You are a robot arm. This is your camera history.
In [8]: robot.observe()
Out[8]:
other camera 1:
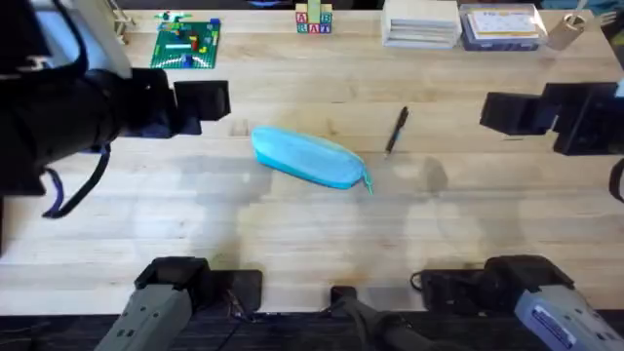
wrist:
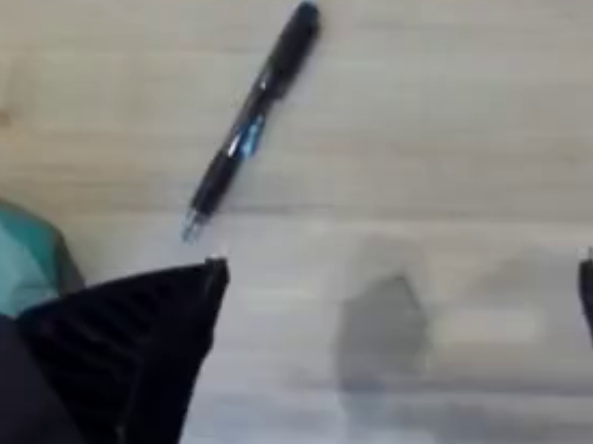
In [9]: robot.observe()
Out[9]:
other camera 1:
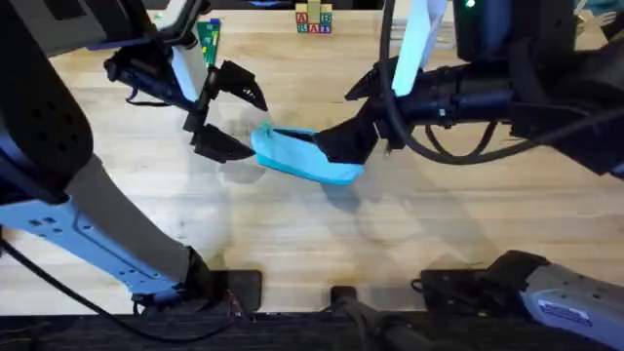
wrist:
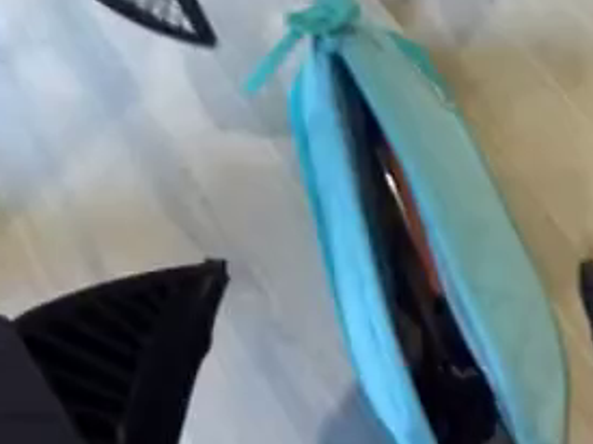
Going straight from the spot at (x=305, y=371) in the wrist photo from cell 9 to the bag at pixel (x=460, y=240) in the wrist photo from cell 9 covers thirteen centimetres.
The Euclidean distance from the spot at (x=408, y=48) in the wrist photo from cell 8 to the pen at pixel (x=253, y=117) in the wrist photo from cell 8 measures nine centimetres.
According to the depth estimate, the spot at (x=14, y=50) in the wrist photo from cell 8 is forty-six centimetres from the camera.
